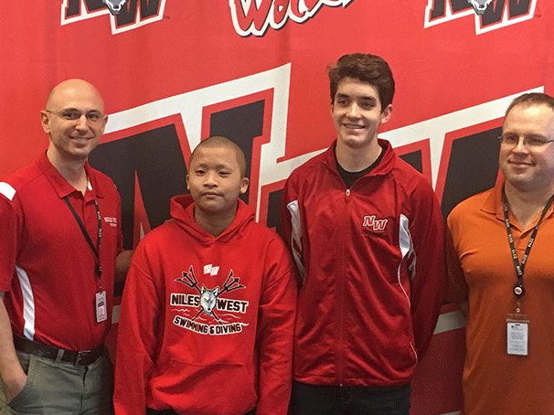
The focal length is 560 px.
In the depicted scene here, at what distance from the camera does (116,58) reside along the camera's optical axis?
7.91ft

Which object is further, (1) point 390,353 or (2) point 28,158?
(2) point 28,158

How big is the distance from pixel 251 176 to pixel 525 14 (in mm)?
1319

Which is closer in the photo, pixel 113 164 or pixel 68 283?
pixel 68 283

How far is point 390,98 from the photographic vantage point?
78.0 inches

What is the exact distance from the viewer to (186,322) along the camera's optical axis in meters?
1.93

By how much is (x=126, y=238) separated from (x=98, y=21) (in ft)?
3.05

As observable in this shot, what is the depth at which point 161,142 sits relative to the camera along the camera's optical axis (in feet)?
7.88

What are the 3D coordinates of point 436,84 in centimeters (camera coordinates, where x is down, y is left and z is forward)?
(-51, -66, 231)

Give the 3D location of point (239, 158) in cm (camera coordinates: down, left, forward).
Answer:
(-18, 14, 203)

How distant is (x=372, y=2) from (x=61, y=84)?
50.3 inches

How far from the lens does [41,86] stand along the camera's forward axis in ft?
7.85

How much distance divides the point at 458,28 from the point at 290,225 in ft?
3.58

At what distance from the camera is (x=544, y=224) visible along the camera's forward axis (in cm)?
181

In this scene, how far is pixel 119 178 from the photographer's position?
2.41 m

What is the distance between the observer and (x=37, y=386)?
1889 mm

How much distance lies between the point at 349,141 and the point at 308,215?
0.31 m

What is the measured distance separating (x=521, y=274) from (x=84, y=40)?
196 cm

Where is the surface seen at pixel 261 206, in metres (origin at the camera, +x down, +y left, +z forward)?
(-0.01, 0.06, 2.38)

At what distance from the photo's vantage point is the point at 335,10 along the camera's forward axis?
2.33 metres

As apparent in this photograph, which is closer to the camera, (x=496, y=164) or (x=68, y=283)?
(x=68, y=283)
